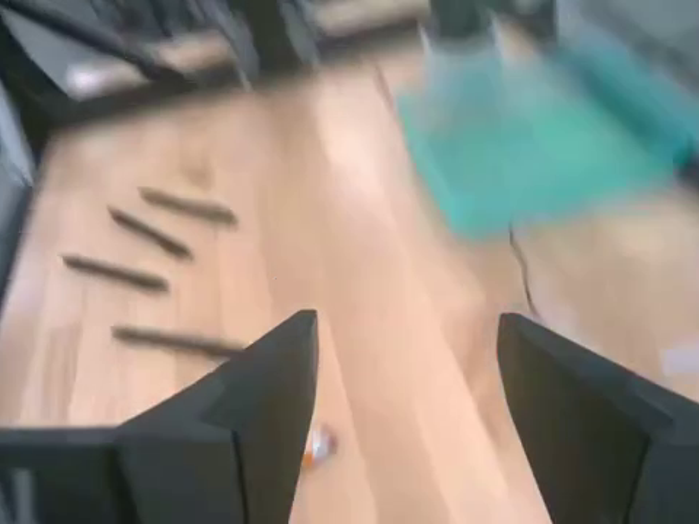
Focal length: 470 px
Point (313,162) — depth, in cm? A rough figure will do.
56 centimeters

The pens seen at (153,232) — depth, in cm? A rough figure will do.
52 centimeters

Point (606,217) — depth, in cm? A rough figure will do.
44 centimeters

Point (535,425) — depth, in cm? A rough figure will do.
9 centimeters

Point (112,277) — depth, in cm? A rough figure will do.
50 centimeters

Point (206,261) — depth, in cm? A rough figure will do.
49 centimeters

